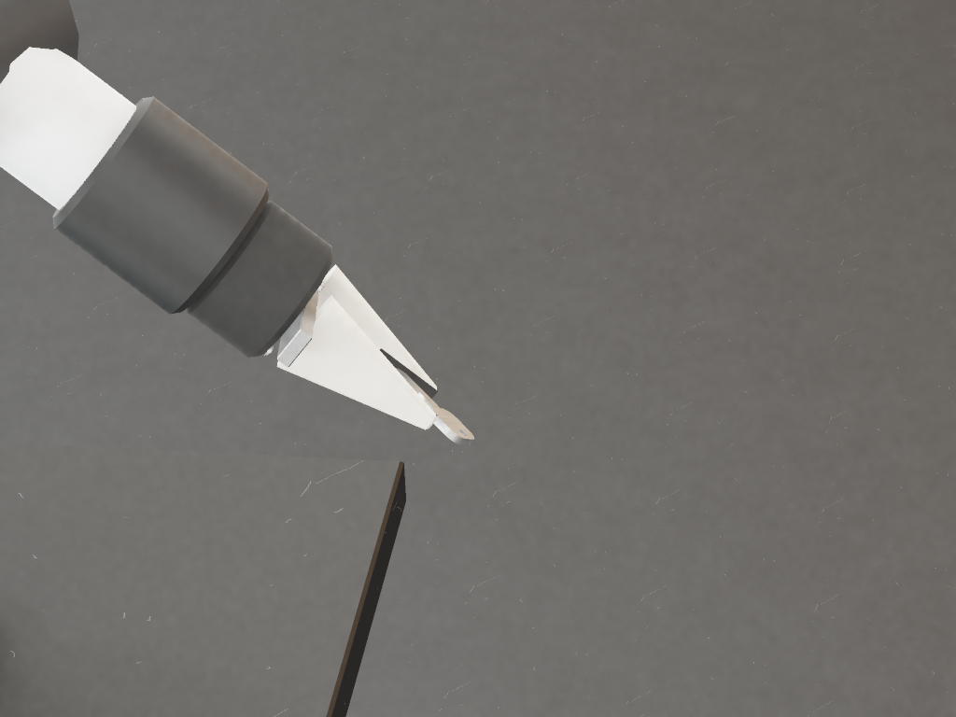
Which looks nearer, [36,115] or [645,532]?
[36,115]

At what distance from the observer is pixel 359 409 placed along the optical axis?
3.032 meters

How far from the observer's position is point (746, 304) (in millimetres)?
3178

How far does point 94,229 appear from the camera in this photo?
1189 mm

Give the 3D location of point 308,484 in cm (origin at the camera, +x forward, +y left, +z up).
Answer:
(166.2, 9.2, -6.8)

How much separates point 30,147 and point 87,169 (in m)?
0.023

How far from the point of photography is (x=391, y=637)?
2710mm

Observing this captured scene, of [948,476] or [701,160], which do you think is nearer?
[948,476]

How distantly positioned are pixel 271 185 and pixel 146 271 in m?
2.249

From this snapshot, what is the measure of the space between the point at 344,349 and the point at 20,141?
15.0cm

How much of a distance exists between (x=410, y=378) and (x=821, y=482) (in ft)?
5.523

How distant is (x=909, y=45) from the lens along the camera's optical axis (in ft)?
12.082

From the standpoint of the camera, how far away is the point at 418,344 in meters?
3.132

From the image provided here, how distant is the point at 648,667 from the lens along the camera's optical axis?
2.661 meters

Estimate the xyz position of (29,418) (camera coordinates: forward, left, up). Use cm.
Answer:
(303.8, 44.4, -6.0)

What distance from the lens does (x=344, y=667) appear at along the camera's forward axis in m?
1.524

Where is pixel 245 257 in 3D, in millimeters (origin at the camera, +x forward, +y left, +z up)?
(1195, 91, 39)

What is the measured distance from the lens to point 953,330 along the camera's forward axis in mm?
3121

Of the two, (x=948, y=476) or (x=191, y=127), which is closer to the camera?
(x=191, y=127)

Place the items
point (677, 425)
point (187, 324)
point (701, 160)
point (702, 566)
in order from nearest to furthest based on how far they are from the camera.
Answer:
point (702, 566), point (677, 425), point (187, 324), point (701, 160)

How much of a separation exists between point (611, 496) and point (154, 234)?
1.728 metres

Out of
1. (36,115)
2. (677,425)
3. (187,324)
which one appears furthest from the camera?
(187,324)

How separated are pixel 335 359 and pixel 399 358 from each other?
51mm
